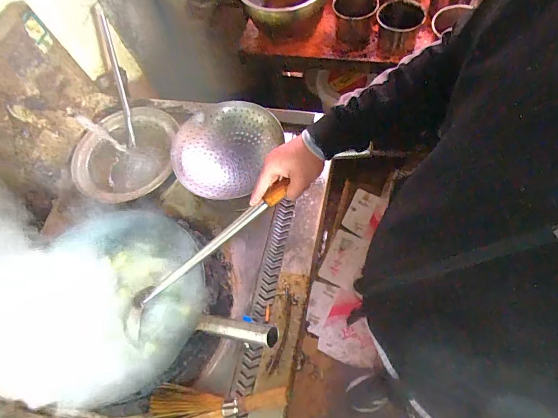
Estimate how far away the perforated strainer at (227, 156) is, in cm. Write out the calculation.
Edges: (172, 141), (284, 141)
Real size ≈ 30.2 cm
Size in pixels = 284 - 172 = 112 px
Focal length ≈ 350 px
Distance from the camera = focal length · real size / size in pixels = 350 · 30.2 / 112 = 94.4 cm
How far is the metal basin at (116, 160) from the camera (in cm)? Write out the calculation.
Edges: (71, 157), (170, 156)
Real size ≈ 27.3 cm
Size in pixels = √((170 - 71)² + (157 - 156)²) = 99 px
Distance from the camera = focal length · real size / size in pixels = 350 · 27.3 / 99 = 96.5 cm
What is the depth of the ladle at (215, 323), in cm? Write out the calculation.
Edges: (271, 185), (271, 347)
Real size ≈ 28.7 cm
Size in pixels = 347 - 185 = 162 px
Distance from the camera = focal length · real size / size in pixels = 350 · 28.7 / 162 = 62.0 cm
